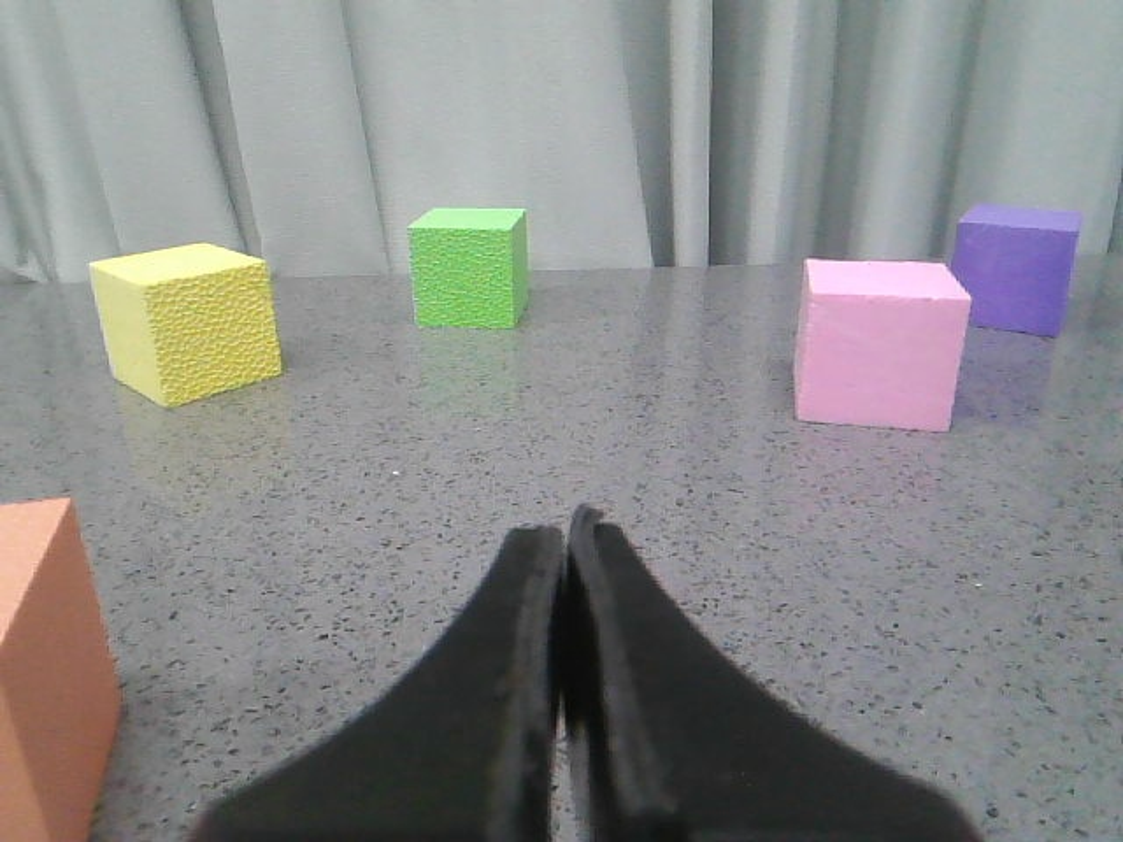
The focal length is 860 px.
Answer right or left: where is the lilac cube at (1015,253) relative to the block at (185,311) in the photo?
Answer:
right
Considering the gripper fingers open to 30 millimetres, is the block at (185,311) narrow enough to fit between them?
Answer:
no
